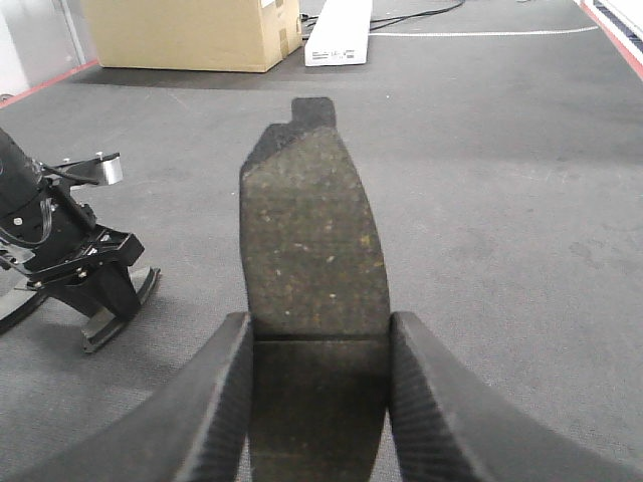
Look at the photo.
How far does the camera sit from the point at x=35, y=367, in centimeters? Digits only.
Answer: 44.3
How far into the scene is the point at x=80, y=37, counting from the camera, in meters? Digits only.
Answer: 1.350
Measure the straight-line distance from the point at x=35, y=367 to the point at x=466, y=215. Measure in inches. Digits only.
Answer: 18.5
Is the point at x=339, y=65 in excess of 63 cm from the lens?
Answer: yep
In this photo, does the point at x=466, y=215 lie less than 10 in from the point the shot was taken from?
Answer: nope
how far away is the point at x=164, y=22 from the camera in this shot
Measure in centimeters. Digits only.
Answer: 114.9
